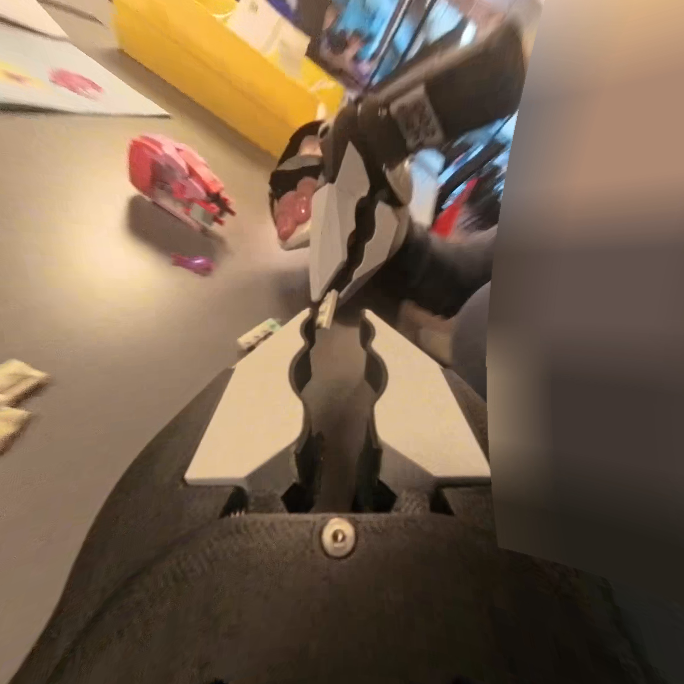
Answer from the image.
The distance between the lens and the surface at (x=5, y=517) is 9 centimeters.
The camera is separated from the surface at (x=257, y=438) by 7 centimeters.
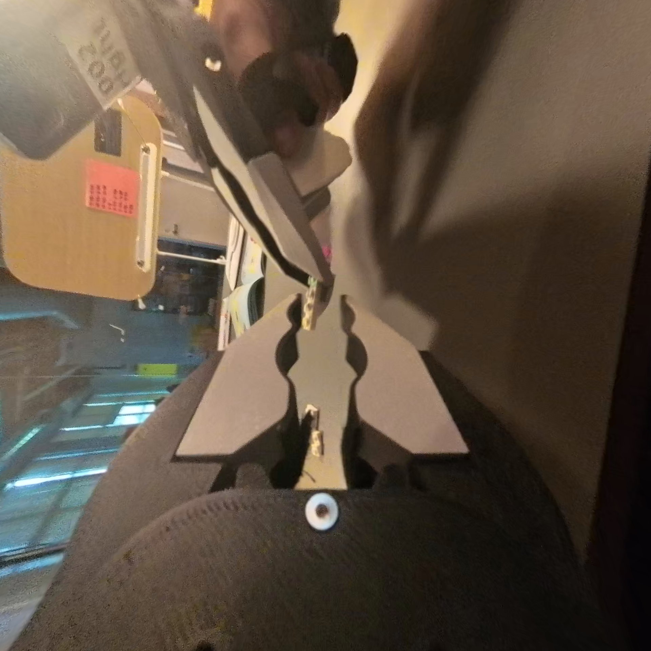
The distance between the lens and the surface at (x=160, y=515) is 5 centimeters.
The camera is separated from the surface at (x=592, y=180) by 8 centimeters.
